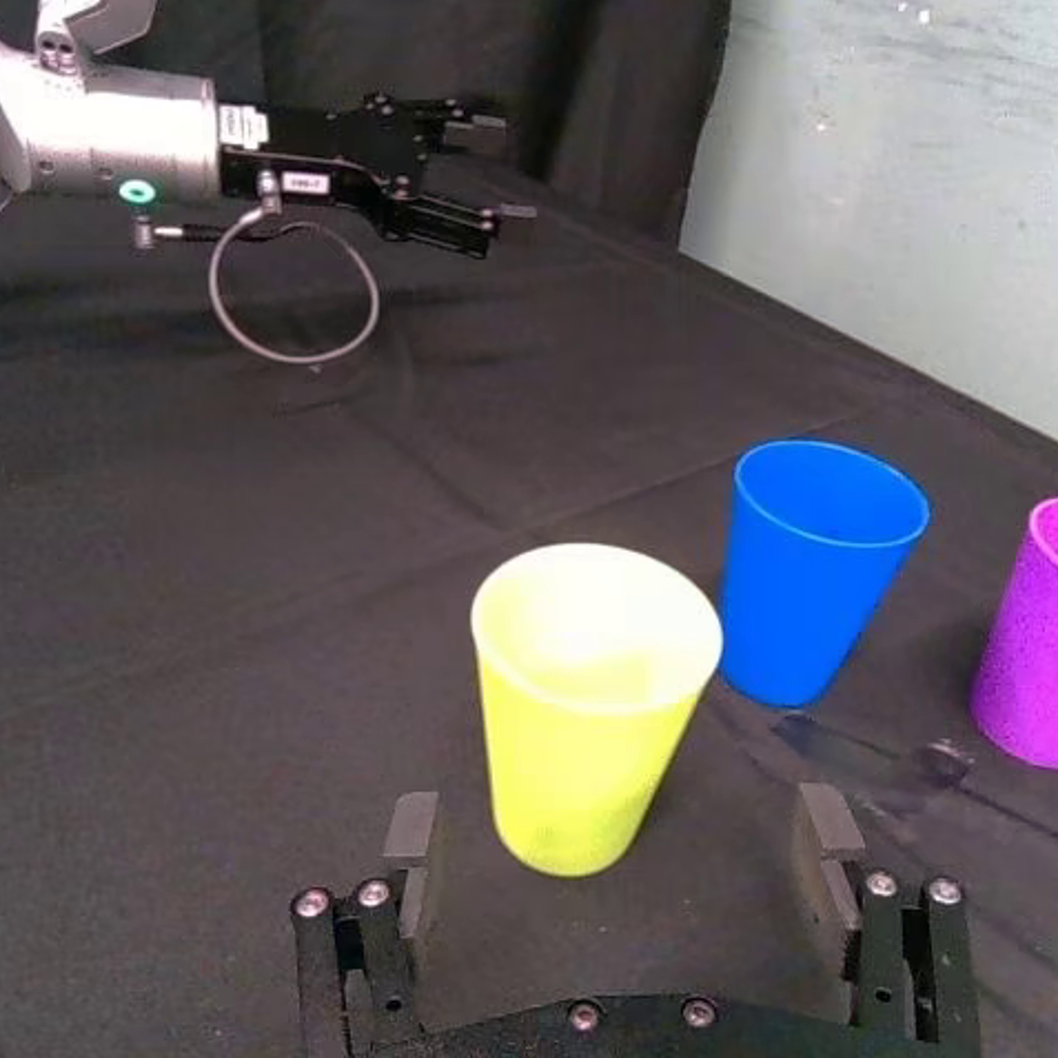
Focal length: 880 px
1. How long is the blue cup at (804, 593) in actual size?
a: 9.4 centimetres
b: 6.4 centimetres
a
2. Could a parallel gripper set to 3 centimetres close around the blue cup at (804, 593)?
a: Yes
b: No
b
